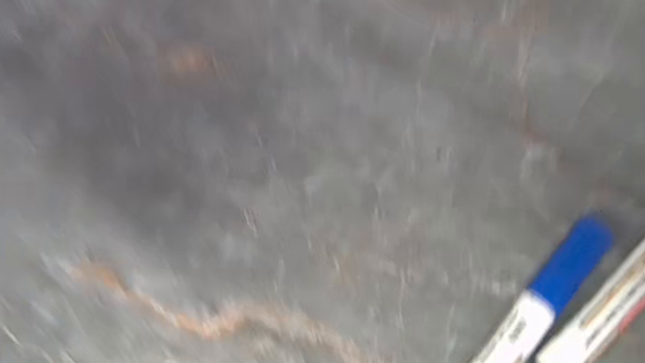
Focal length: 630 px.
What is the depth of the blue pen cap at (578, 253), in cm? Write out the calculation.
Actual size ≈ 3.4 cm
Edge pixels: (544, 300), (602, 221)
Size in pixels = √((602 − 544)² + (300 − 221)²) = 98 px
Distance = focal length × actual size / size in pixels = 630 × 3.4 / 98 = 21.9 cm
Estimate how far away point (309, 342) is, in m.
0.254
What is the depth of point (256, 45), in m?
0.290
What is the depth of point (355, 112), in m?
0.271
